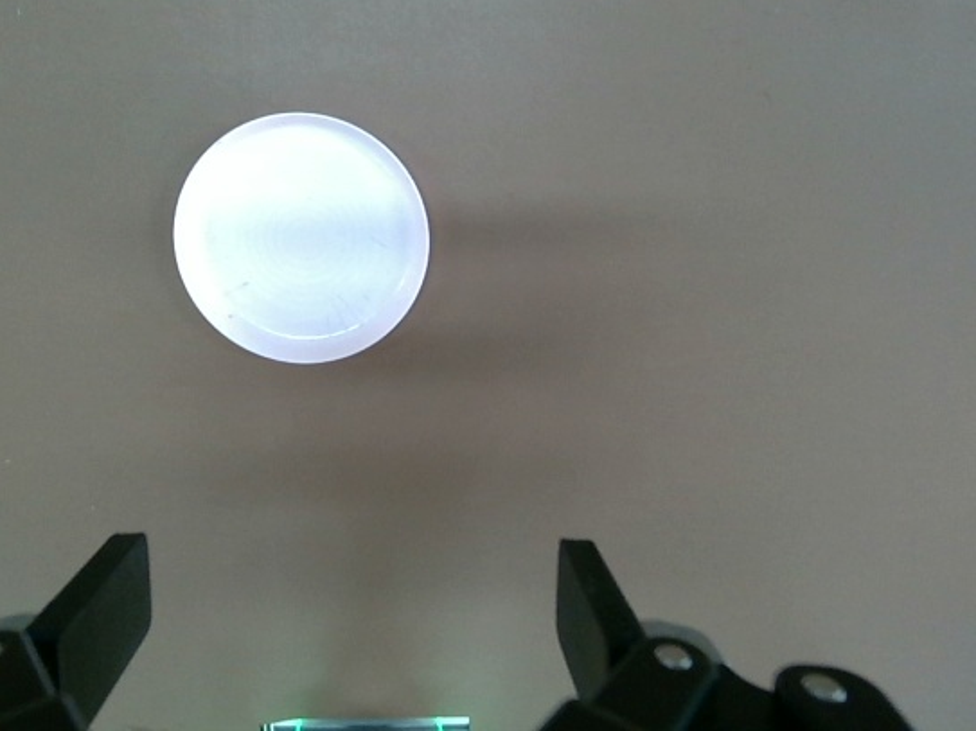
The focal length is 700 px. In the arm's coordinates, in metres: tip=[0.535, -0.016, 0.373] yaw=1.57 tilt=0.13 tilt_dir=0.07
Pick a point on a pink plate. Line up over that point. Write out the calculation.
Pink plate: at (299, 237)
Spot straight below the gripper: (380, 259)
Gap right in the image ≈ -0.060 m
Gap up in the image ≈ 0.018 m
Image right, in the arm's axes = (cos(yaw), sin(yaw)) = (cos(1.57), sin(1.57)) = (0.001, 1.000)
Image up, in the arm's axes = (-sin(yaw), cos(yaw)) = (-1.000, 0.001)
Move = gap right · image right + gap up · image up = -0.060 · (0.001, 1.000) + 0.018 · (-1.000, 0.001) = (-0.018, -0.060) m
New position = tip + move = (0.535, -0.016) + (-0.018, -0.060) = (0.517, -0.076) m
Distance to move = √((-0.018)² + (-0.060)²) = 0.063 m
Already lined up (within 0.02 m)? 0.063 ≥ 0.02, so no
